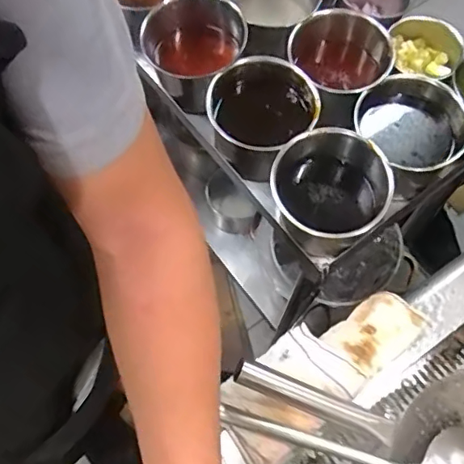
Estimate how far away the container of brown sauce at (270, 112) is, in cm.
81.4
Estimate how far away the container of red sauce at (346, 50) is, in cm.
86.1
